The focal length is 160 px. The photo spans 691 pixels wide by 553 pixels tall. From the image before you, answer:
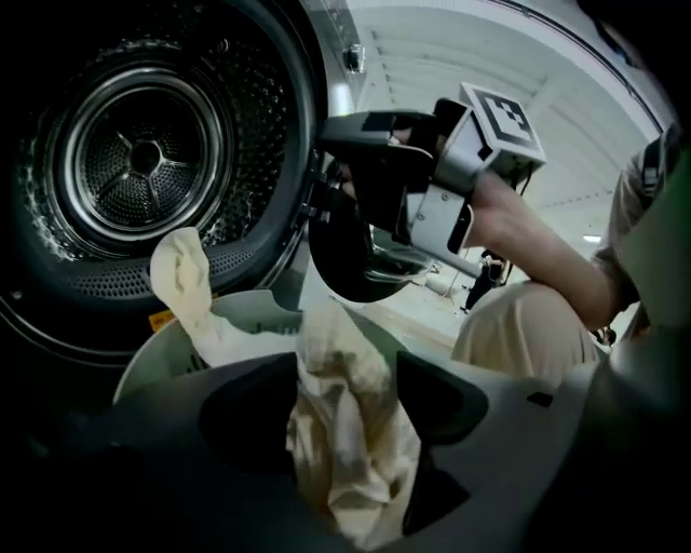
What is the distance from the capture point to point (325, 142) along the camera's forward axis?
0.120 meters

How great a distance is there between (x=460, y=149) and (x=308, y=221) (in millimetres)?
298

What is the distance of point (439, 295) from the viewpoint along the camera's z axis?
295.1 centimetres

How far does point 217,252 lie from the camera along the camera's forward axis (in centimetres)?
22.9

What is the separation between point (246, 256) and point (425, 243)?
0.902 feet

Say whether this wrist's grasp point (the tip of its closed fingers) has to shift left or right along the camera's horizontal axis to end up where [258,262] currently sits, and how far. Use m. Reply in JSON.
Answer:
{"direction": "left", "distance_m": 0.166}

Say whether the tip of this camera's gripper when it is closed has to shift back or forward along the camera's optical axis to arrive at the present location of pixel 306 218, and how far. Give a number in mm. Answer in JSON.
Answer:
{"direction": "forward", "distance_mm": 211}

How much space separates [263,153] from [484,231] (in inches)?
21.97

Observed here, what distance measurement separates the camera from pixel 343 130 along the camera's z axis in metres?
0.108

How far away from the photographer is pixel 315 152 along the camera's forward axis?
0.264 meters

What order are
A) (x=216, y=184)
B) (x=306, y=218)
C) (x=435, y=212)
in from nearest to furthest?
(x=435, y=212), (x=306, y=218), (x=216, y=184)

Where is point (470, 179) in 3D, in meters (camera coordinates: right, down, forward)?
(0.082, -0.063, 0.083)

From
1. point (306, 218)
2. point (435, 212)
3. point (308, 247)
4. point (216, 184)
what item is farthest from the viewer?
point (216, 184)

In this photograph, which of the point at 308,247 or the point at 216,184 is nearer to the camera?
the point at 308,247

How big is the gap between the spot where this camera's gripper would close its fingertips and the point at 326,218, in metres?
0.282

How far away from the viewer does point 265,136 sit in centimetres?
35.9

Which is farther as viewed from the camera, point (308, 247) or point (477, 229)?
point (308, 247)

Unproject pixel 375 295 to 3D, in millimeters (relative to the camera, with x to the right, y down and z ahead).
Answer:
(88, 61, 486)

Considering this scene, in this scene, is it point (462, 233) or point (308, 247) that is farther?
point (308, 247)

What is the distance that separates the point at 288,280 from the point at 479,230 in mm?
366

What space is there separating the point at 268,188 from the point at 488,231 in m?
0.508

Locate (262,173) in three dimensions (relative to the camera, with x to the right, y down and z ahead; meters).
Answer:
(-0.249, -0.306, 0.411)

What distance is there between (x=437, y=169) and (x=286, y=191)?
28.1 cm

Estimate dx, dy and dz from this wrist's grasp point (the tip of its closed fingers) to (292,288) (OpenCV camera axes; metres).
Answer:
(-0.147, -0.018, 0.298)

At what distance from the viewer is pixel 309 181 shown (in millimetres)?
286

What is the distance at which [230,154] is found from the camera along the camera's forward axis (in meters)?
0.422

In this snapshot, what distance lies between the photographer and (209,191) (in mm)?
434
